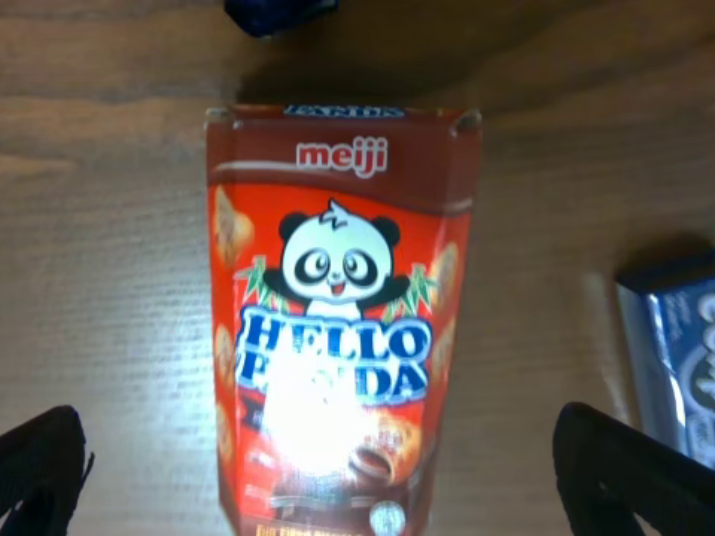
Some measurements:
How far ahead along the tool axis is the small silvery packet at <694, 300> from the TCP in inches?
~2.5 in

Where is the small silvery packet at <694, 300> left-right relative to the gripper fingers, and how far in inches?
right by 4.8 in

